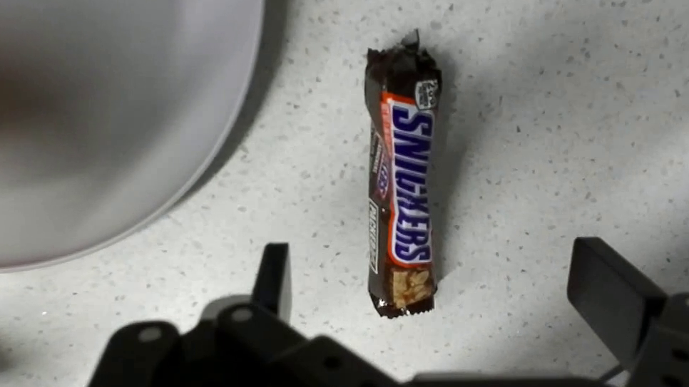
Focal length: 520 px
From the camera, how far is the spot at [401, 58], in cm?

about 20.2 cm

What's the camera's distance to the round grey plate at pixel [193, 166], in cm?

about 22.0 cm

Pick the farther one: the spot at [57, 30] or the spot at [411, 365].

the spot at [411, 365]

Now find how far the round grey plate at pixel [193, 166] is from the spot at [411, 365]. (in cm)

about 17.3 cm

